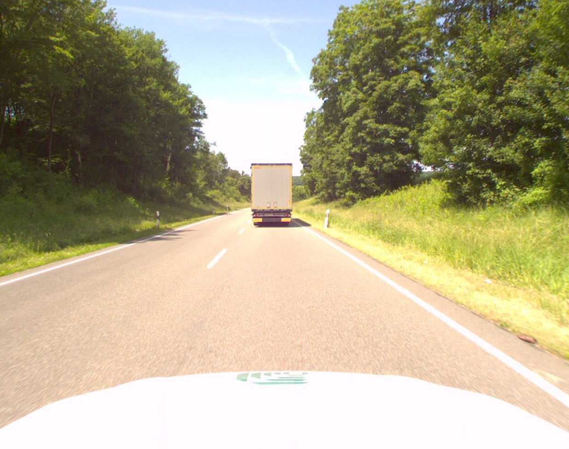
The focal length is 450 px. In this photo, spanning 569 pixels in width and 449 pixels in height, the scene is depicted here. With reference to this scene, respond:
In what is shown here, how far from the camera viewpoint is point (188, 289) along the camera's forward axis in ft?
26.6

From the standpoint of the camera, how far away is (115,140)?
44.4 meters

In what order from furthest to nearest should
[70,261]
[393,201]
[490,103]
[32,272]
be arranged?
[393,201] > [490,103] > [70,261] > [32,272]

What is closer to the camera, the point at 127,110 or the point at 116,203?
the point at 116,203

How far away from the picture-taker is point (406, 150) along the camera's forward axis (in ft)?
130

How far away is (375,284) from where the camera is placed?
8.38m

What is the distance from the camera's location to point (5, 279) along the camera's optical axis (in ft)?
30.2

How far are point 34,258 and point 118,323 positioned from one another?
9.60 m

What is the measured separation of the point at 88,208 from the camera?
28683mm

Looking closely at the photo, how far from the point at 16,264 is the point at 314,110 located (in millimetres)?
38611

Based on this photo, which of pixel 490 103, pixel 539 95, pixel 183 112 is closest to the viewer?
pixel 539 95

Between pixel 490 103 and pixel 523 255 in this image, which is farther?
pixel 490 103

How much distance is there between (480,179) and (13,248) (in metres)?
17.7

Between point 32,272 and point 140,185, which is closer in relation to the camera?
point 32,272

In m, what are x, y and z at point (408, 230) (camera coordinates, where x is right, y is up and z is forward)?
(4.14, -0.18, 15.37)

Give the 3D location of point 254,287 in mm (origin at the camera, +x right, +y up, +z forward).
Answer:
(-564, -1108, 8211)

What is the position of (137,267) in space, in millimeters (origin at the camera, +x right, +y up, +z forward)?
(-3640, -1025, 11004)

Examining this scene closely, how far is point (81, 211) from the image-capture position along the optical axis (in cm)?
2795

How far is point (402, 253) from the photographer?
13901mm

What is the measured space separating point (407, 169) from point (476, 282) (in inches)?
1182

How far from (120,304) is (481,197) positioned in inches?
610

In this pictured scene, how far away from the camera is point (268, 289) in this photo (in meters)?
8.12

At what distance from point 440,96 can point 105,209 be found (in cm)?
2318
